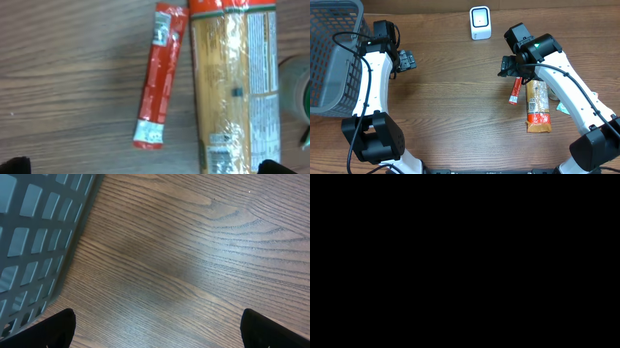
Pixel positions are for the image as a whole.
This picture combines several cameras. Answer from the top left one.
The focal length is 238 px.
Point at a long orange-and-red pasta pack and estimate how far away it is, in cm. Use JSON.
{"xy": [234, 78], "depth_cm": 22.5}
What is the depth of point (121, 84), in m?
0.262
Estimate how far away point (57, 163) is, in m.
0.279
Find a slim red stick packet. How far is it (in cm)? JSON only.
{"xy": [158, 85], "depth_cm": 25.1}
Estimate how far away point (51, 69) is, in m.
0.260
